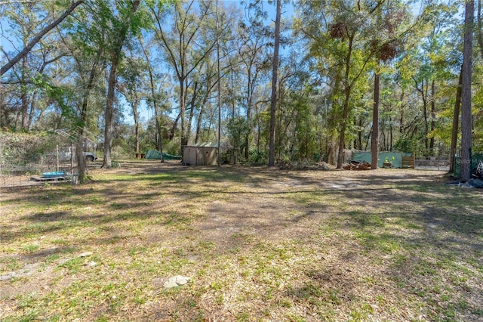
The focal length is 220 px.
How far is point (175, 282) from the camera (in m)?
2.266
